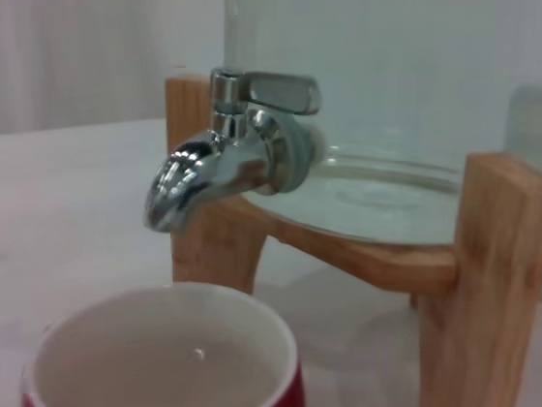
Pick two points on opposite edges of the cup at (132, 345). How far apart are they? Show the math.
True size ~ 7.9 cm
Opposite edges: (43, 345), (295, 345)
Size in the image = 295 - 43 = 252 px
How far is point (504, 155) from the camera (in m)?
0.205
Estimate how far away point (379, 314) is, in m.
0.371
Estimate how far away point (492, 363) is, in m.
0.207
